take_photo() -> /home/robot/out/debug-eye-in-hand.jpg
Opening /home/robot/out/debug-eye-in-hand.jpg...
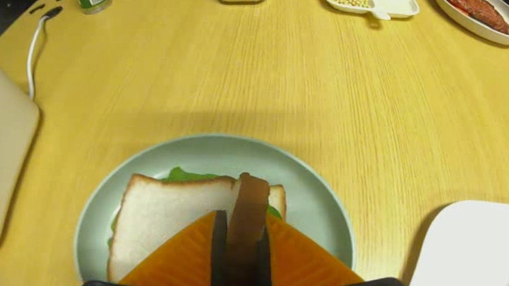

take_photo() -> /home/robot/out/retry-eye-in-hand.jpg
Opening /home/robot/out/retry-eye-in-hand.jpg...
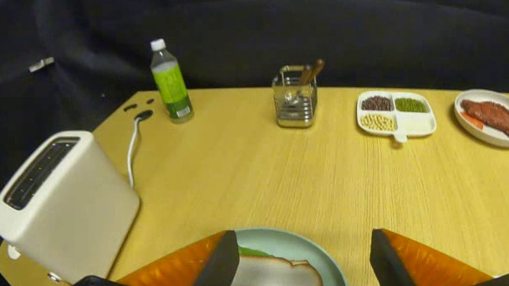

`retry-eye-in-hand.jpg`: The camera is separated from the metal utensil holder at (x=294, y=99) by 49.9 cm.
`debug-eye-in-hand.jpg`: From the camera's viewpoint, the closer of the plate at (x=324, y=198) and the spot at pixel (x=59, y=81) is the plate at (x=324, y=198).
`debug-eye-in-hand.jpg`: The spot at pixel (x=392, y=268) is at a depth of 18.8 cm.
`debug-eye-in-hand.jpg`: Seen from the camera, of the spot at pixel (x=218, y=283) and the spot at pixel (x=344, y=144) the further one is the spot at pixel (x=344, y=144).
